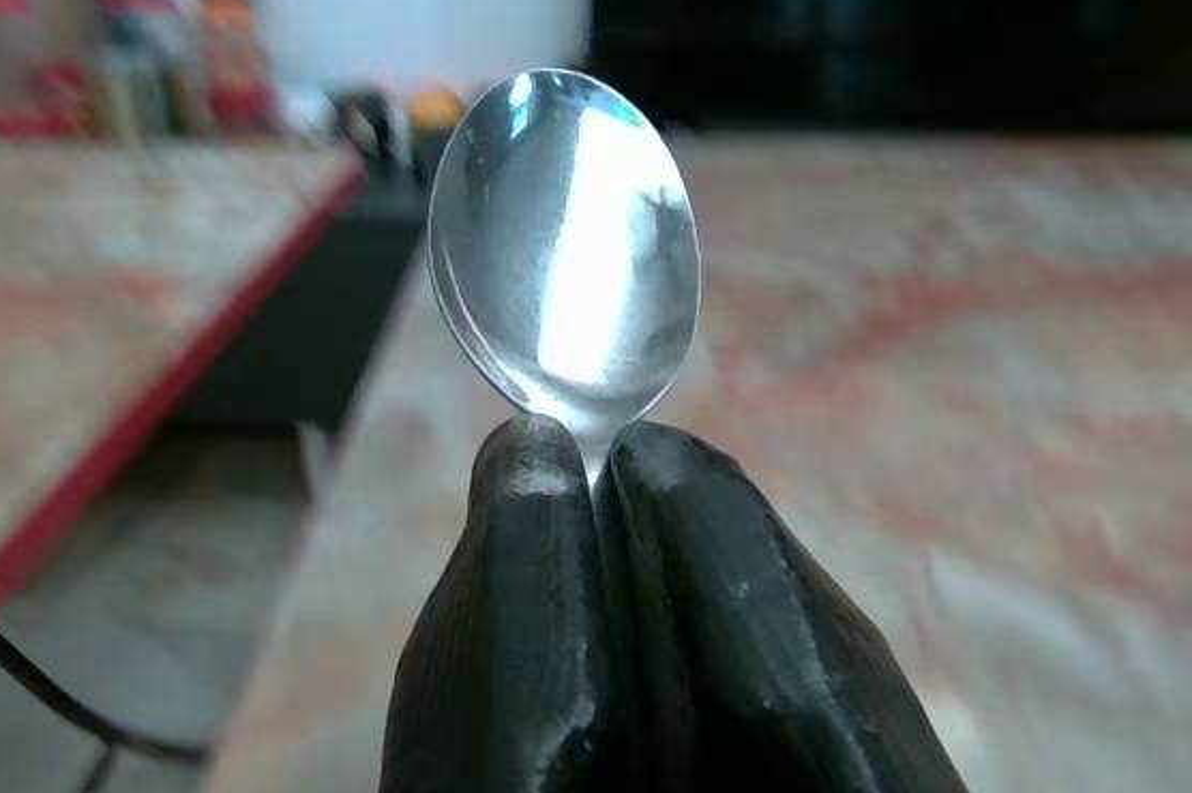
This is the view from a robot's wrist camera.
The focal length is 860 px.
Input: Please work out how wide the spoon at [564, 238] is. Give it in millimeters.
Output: 46 millimeters, roughly.
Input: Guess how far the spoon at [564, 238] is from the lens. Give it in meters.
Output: Roughly 0.122 meters from the viewpoint.
